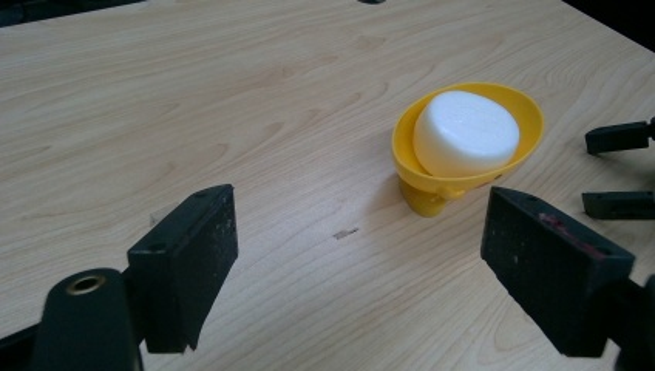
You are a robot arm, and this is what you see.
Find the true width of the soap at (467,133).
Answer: My estimate is 6.5 cm.
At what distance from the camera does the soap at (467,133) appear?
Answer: That's 21.0 cm.
